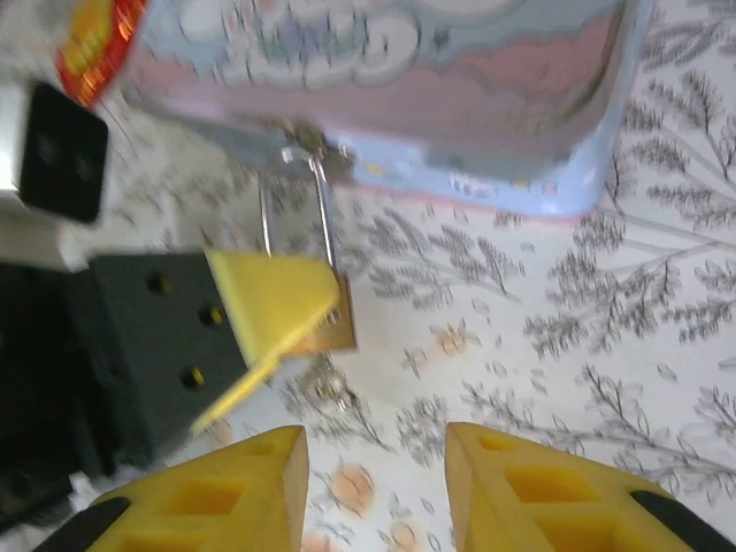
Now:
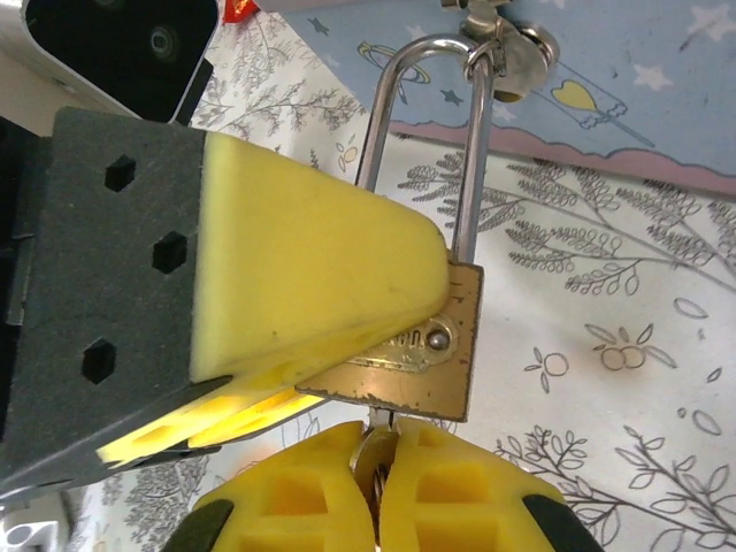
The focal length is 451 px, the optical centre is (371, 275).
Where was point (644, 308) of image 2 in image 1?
[458, 311]
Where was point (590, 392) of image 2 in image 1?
[441, 369]
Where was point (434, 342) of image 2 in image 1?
moved
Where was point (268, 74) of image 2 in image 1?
[134, 160]
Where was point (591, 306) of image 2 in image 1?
[430, 316]
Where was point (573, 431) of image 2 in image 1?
[437, 395]
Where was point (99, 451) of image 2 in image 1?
moved
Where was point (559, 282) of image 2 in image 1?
[409, 304]
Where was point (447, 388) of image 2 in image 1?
moved
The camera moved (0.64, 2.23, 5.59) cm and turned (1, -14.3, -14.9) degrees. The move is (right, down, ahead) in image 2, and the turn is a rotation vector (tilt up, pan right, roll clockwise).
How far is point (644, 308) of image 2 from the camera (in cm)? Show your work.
Match in image 1: (458, 311)
Lens distortion: small
With the camera's turn undone = (458, 311) rotated by (-1, 14.3, 14.9) degrees = (567, 361)
Parallax in x = 567 − 644 = -77 px
Pixels from centre = 567 − 371 = 196 px
Depth = (focal length × move right − pixels from centre × move ahead) / parallax = (451 × 0.64 − 196 × 5.59) / (-77) = (288.64 − 1095.64) / (-77) = -807 / (-77) = 10.5 cm
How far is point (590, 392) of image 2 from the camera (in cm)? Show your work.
Match in image 1: (441, 369)
Lens distortion: small
With the camera's turn undone = (441, 369) rotated by (-1, 14.3, 14.9) degrees = (532, 415)
Parallax in x = 532 − 590 = -58 px
Pixels from centre = 532 − 371 = 161 px
Depth = (focal length × move right − pixels from centre × move ahead) / parallax = (451 × 0.64 − 161 × 5.59) / (-58) = (288.64 − 899.99) / (-58) = -611.35 / (-58) = 10.5 cm
